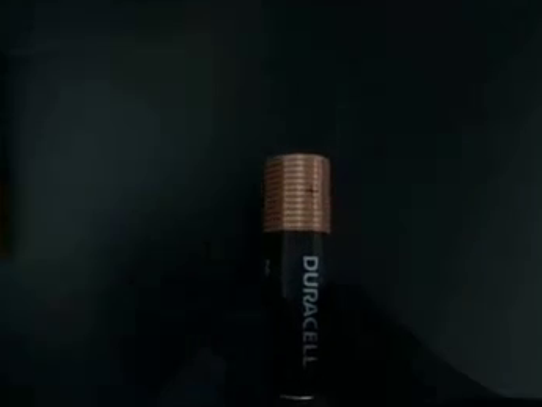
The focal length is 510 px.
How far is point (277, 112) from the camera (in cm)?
13.2
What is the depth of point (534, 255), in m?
0.14
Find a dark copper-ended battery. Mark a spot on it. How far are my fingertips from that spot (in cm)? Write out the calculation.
Where the fingertips would meet: at (289, 303), depth ≈ 10.9 cm
Dark copper-ended battery: at (296, 173), depth ≈ 10.5 cm
Ahead = object depth - fingertip depth = 10.5 - 10.9 = -0.4 cm
Right of the fingertips ≈ 0.1 cm
Down from the fingertips ≈ -2.7 cm
Straight-line distance = √(ahead² + right² + down²) = √((-0.4)² + 0.1² + (-2.7)²) = 2.7 cm
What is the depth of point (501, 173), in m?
0.14
